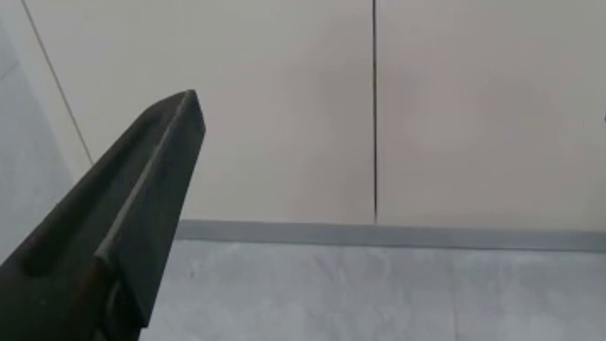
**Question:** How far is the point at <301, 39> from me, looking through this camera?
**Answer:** roughly 64.3 centimetres

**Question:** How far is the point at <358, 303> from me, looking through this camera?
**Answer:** roughly 88.2 centimetres

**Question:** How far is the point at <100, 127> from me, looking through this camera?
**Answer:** roughly 77.0 centimetres

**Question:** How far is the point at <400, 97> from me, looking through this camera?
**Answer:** roughly 68.4 centimetres

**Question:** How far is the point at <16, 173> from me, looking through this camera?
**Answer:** roughly 71.2 centimetres

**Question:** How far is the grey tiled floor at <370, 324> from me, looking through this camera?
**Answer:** roughly 85.6 centimetres

